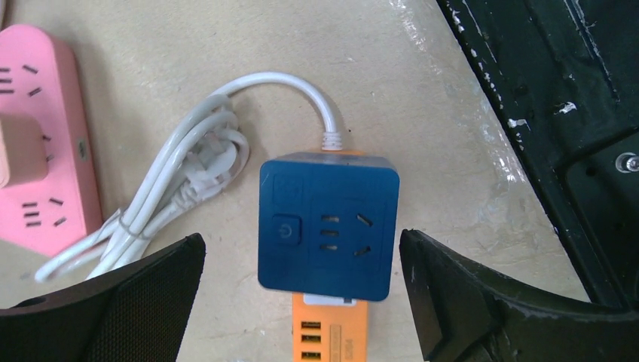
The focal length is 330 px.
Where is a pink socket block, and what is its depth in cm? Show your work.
Location: (50, 205)
Opposite edges: (50, 36), (50, 255)
Size in pixels = 255 - 36 = 219 px
True size ≈ 14.0 cm
Depth = focal length · true size / size in pixels = 330 · 14.0 / 219 = 21.1 cm
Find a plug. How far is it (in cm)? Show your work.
Location: (329, 192)
Opposite edges: (259, 218), (394, 230)
Size in pixels = √((394 - 259)² + (230 - 218)²) = 136 px
True size ≈ 5.6 cm
Depth = focal length · true size / size in pixels = 330 · 5.6 / 136 = 13.6 cm
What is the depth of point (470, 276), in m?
0.093
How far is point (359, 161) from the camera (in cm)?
15.4
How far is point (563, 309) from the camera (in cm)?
6.6
